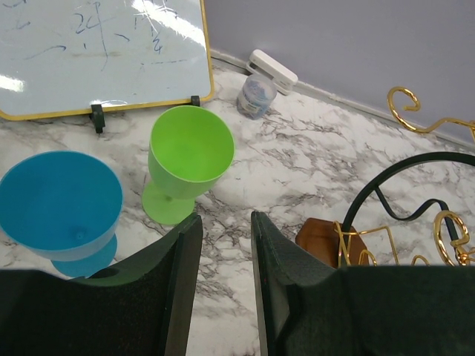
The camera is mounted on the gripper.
Horizontally, the small jar is offset from the gripper to the right.
The gripper's remaining advance to be level with the small jar is 344 millimetres.
